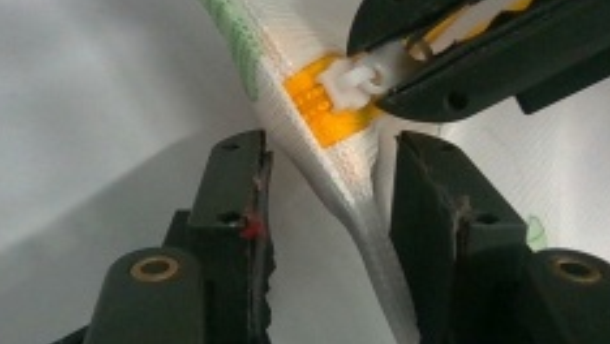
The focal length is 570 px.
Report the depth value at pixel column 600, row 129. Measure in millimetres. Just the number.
205
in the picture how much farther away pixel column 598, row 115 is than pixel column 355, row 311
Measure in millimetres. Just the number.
49
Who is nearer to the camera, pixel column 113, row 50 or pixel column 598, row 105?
pixel column 113, row 50
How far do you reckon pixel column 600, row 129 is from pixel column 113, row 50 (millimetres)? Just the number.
167
